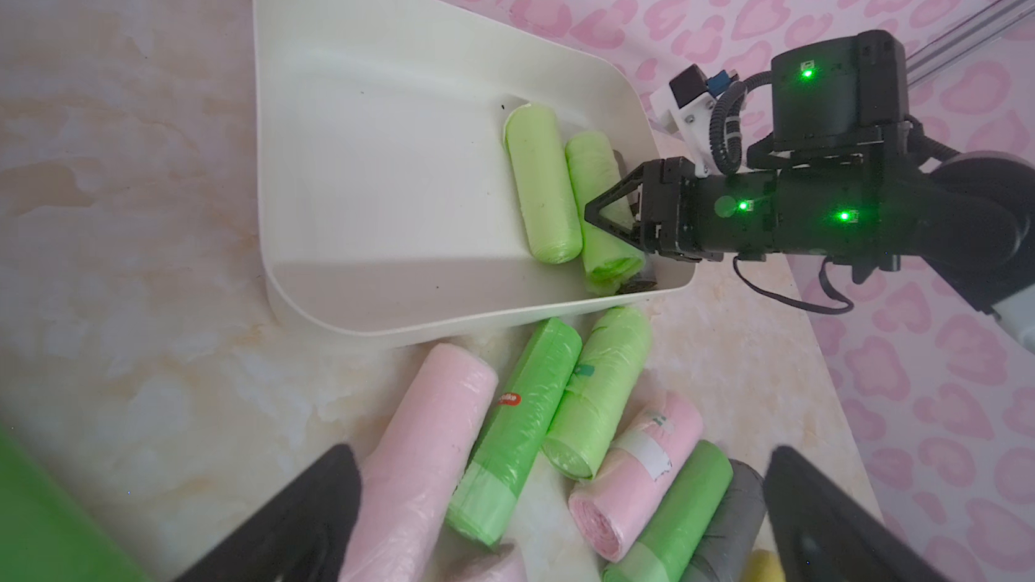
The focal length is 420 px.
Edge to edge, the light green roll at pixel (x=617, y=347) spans 48 mm.
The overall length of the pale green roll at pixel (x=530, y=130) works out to 147 mm.
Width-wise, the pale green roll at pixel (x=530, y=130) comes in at 49 mm.
